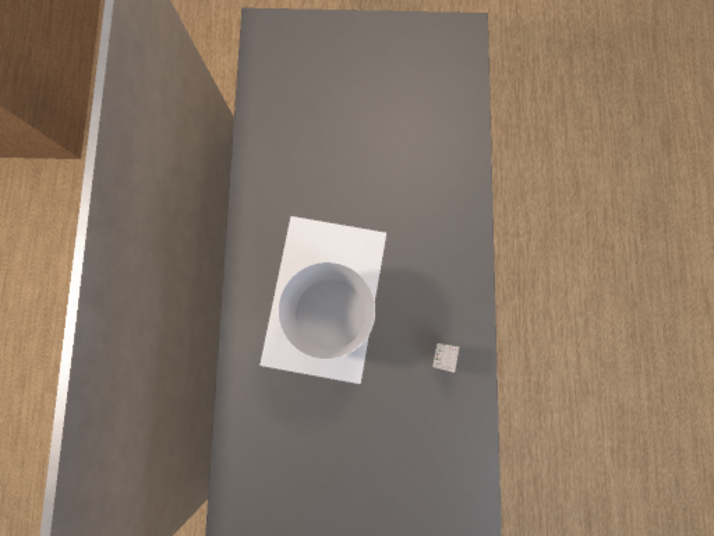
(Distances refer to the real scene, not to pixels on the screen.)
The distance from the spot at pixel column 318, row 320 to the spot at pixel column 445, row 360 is 34.9 centimeters.
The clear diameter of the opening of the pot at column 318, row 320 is 22.7 centimeters.
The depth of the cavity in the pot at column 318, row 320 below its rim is 15.6 centimeters.
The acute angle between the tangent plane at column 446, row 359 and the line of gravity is 27°.
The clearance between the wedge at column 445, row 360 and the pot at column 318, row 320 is 19.9 centimeters.
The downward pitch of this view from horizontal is 81°.
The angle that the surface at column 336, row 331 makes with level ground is 0°.
